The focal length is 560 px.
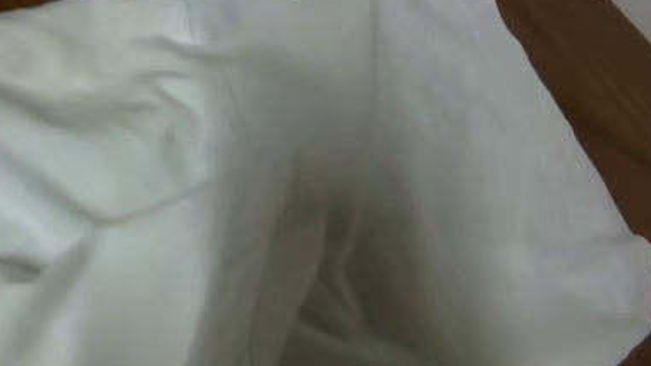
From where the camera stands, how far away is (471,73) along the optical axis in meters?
0.248

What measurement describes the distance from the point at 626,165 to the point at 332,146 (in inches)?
6.33

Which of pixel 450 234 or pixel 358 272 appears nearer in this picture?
pixel 358 272

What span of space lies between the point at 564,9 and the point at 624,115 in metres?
0.061

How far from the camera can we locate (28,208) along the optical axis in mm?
130

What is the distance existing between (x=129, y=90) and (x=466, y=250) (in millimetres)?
128

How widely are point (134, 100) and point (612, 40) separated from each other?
0.850 ft

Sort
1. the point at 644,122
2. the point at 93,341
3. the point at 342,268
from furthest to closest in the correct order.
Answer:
the point at 644,122, the point at 342,268, the point at 93,341

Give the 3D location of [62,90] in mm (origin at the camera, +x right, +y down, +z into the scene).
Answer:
(-73, -26, 149)

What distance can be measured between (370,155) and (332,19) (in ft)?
0.173

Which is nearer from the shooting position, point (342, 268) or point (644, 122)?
point (342, 268)

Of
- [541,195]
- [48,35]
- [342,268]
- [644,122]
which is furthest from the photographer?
[644,122]

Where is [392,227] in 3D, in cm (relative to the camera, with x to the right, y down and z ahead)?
(2.2, 1.6, 19.4)

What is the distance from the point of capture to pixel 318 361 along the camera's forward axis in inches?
6.26

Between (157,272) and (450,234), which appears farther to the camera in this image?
(450,234)

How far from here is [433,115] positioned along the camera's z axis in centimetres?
22.7

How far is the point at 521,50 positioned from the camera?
0.267 metres

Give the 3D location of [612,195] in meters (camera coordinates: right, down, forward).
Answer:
(0.125, 0.006, 0.263)

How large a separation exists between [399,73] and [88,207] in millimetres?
133

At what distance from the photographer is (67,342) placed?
124 mm

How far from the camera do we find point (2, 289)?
0.389ft

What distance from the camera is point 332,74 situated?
0.201 meters

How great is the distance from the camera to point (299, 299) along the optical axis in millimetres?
164
